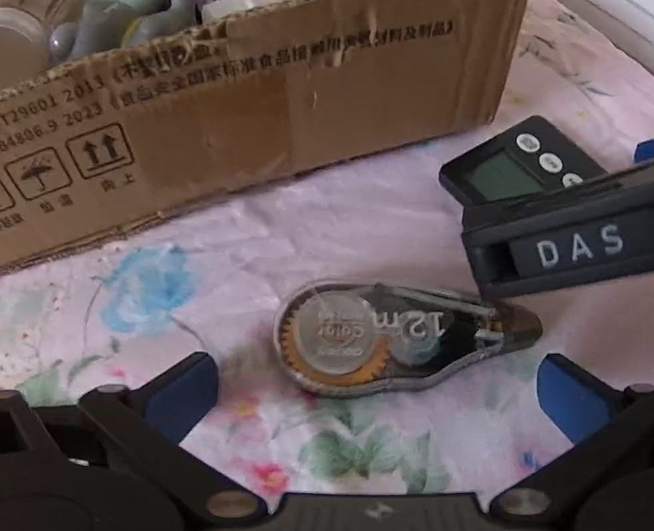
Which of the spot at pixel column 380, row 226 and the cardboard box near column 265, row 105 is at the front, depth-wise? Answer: cardboard box near column 265, row 105
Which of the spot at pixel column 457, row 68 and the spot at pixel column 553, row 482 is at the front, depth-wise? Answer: spot at pixel column 553, row 482
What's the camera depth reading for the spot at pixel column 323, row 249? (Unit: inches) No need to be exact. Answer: 7
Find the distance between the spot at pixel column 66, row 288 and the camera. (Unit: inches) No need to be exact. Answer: 7
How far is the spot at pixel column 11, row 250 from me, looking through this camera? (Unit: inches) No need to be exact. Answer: 7
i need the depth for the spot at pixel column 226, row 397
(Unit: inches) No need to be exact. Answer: 6
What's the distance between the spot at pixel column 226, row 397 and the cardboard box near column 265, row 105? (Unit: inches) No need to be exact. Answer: 4
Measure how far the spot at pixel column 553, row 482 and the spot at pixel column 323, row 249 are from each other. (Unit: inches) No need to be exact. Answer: 5
